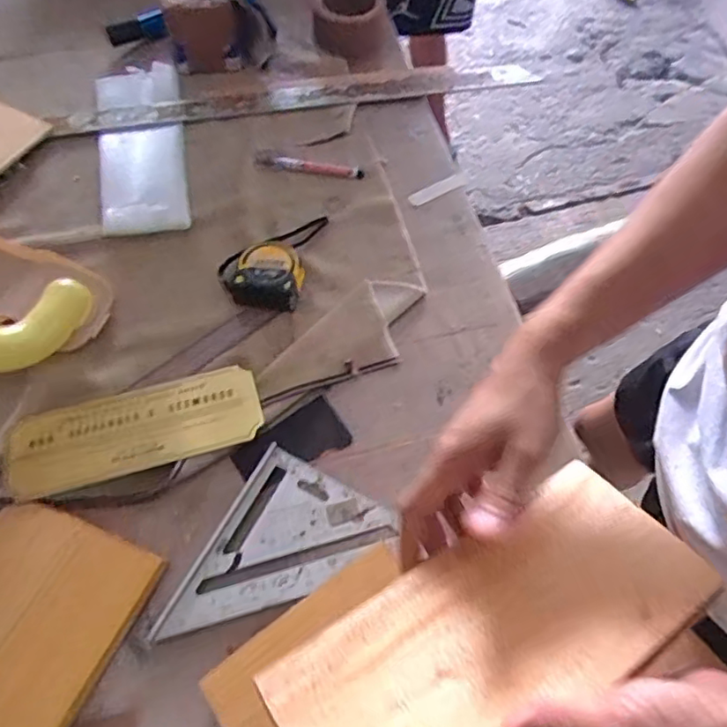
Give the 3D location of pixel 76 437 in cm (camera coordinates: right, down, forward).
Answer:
(-26.3, 6.8, 55.2)

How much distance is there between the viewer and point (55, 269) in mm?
619

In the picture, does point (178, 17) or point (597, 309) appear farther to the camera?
point (178, 17)

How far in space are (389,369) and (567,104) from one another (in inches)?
67.66

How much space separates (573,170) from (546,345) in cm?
165.2

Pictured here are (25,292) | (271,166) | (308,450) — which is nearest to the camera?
(308,450)

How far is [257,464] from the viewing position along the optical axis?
1.788 feet

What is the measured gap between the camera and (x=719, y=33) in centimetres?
211.0

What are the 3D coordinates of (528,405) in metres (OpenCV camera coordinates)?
(0.096, 0.025, 0.351)

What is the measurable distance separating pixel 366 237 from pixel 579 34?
196.0 cm

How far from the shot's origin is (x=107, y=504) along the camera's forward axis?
52.5 cm

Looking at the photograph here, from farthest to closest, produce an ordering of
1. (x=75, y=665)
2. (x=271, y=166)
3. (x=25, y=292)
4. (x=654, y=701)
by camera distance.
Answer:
(x=271, y=166) → (x=25, y=292) → (x=75, y=665) → (x=654, y=701)

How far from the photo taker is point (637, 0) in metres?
2.244

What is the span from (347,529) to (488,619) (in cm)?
20.5

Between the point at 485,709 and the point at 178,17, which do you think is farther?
the point at 178,17

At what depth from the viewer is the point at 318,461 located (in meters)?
0.554

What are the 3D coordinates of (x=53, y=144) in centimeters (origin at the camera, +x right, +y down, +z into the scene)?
(-37.3, -26.3, 72.5)

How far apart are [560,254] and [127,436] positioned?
1.342 metres

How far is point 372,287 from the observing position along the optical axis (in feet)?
2.073

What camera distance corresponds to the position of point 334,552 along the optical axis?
514 mm

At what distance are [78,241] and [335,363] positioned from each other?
32.2cm

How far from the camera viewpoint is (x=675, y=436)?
0.489 metres

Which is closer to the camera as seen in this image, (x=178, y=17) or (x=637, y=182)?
(x=178, y=17)
